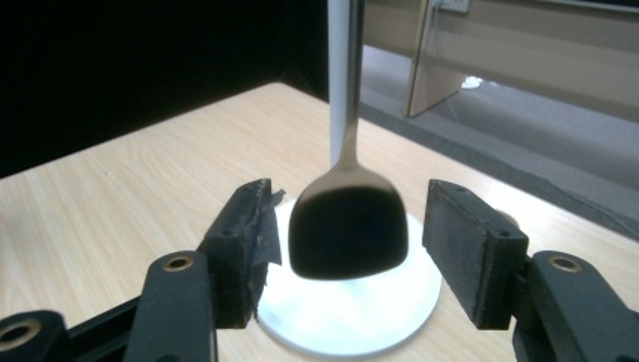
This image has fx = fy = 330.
(1) Which is farther out, the spoon at pixel (348,230) or the surface at (44,119)?
Solution: The surface at (44,119)
(2) how far away is the surface at (544,168) from the spoon at pixel (348,230)
Solution: Approx. 172.8 cm
(3) Next: depth of the surface at (544,168) minus depth of the surface at (425,189).
Solution: Approx. 110.7 cm
(4) Given 70 cm, is the surface at (17,236) nearer the camera than that?
Solution: Yes
(5) closest to cam between the surface at (382,317) and the surface at (552,177)?
Solution: The surface at (382,317)
(6) Give me the range from the camera to the surface at (498,131).
Solution: Approx. 181.6 cm
(7) How far are the surface at (44,119) and the surface at (498,131) from each other?
Solution: Approx. 196.2 cm
